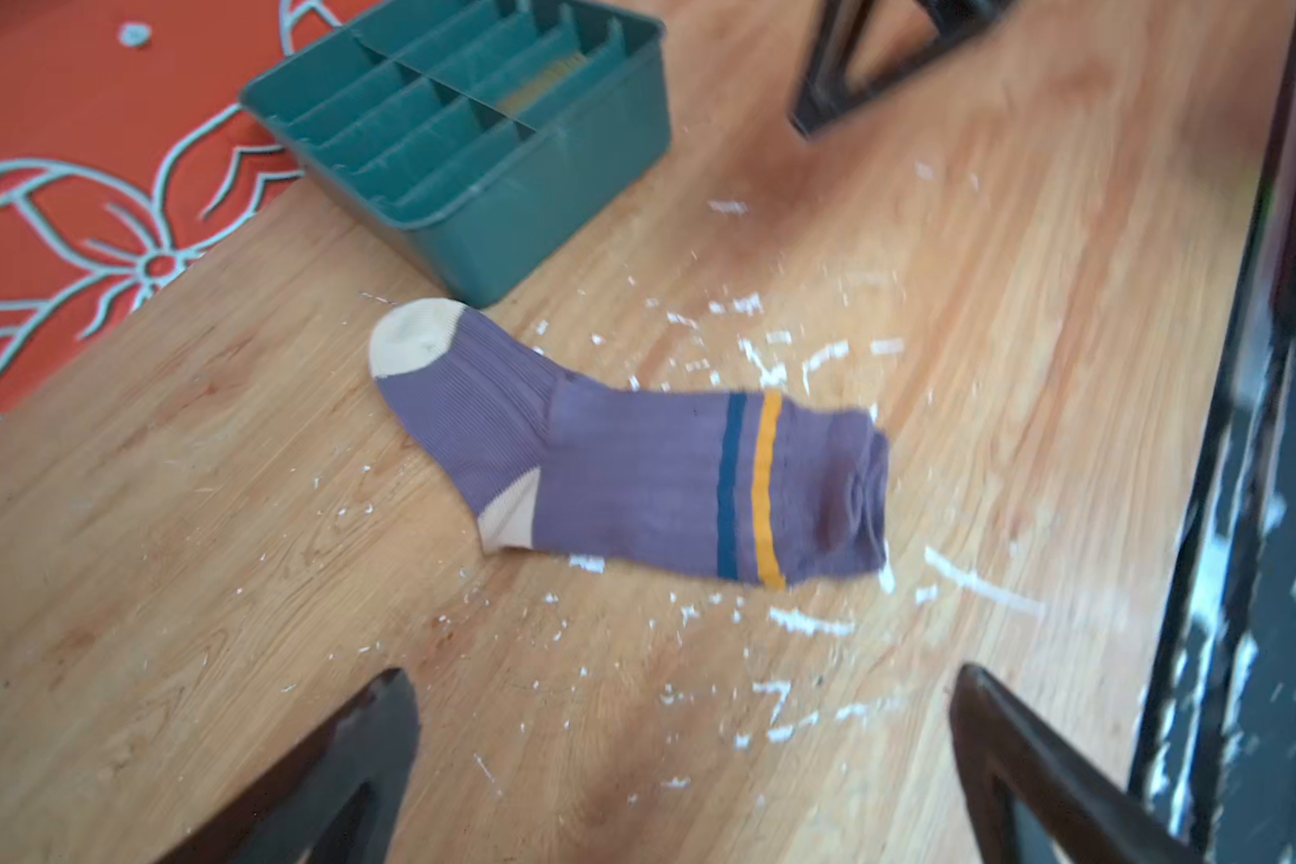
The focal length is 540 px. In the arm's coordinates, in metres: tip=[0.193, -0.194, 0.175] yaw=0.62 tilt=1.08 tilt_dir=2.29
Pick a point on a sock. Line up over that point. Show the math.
Sock: at (704, 484)
Going straight down, the gripper lands at: (741, 750)
Offset right in the picture ≈ -0.010 m
Offset up in the picture ≈ 0.109 m
Picture right, in the arm's axes = (cos(yaw), sin(yaw)) = (cos(0.62), sin(0.62)) = (0.814, 0.581)
Picture up, in the arm's axes = (-sin(yaw), cos(yaw)) = (-0.581, 0.814)
Move = offset right × picture right + offset up × picture up = -0.010 × (0.814, 0.581) + 0.109 × (-0.581, 0.814) = (-0.071, 0.083) m
New position = tip + move = (0.193, -0.194) + (-0.071, 0.083) = (0.122, -0.111) m
Length of the move = √((-0.071)² + 0.083²) = 0.109 m
Lined up already (within 0.02 m)? 0.109 ≥ 0.02, so no
